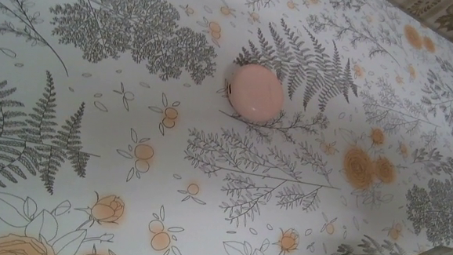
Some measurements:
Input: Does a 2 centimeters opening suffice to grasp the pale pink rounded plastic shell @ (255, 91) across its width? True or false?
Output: false
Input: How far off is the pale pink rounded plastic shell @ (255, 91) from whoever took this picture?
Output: 24.6 centimeters
